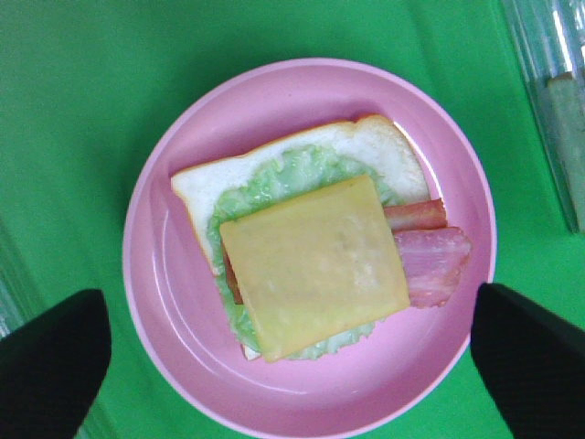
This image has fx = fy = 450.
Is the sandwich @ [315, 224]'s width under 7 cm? no
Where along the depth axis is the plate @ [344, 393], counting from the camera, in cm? Close to 27.5 cm.
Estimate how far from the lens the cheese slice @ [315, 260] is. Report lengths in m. The camera is 0.246 m from the cheese slice @ [315, 260].
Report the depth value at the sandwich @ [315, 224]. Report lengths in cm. About 24.3 cm from the camera.
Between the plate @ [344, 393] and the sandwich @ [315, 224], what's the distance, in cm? Just about 11.1 cm.
